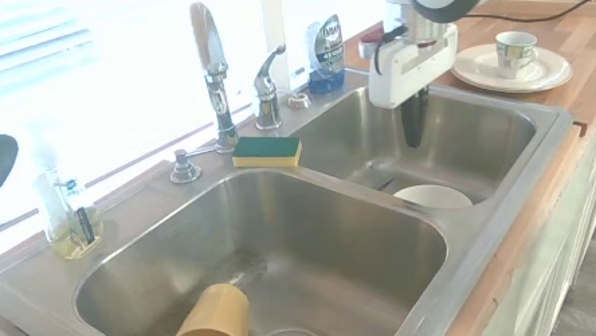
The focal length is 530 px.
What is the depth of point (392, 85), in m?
0.69
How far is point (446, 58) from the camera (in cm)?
80.3
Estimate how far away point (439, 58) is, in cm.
78.4
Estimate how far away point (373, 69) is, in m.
0.69
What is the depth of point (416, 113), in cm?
78.4
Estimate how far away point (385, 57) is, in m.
0.68
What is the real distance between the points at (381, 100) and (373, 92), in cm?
1.5
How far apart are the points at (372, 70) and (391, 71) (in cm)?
2.7
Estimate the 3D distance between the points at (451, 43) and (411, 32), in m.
0.13
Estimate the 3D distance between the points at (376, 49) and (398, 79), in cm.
5.4
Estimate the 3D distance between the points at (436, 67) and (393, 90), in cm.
12.3
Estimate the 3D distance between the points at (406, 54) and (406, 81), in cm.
3.7
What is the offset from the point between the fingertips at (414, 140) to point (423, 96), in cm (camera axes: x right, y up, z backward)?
1.0, 6.4, 3.8
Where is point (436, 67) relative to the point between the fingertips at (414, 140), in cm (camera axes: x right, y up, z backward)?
3.0, 10.5, 4.1
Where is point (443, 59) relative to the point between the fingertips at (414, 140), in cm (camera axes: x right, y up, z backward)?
4.2, 12.0, 2.9
